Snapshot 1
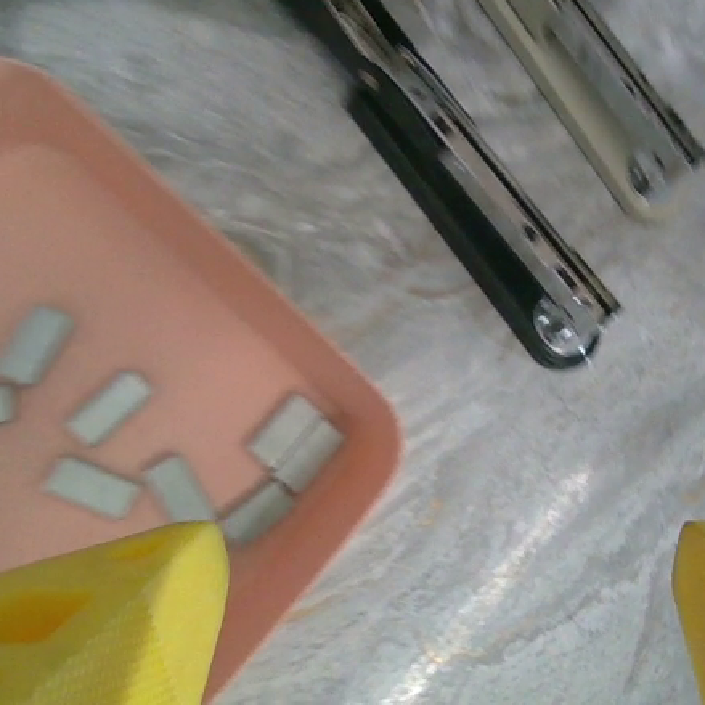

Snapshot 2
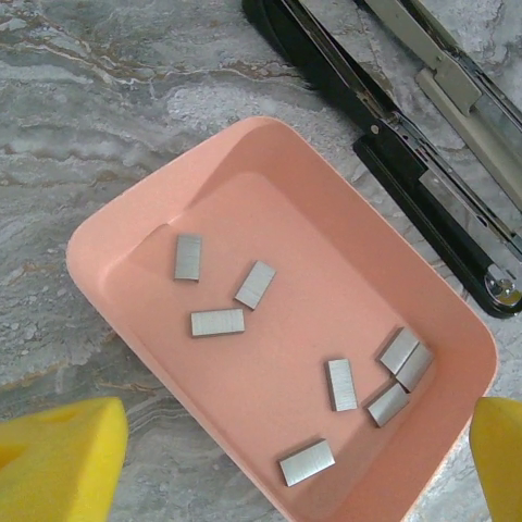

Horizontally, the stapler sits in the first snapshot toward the right.
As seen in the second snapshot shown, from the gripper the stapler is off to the right.
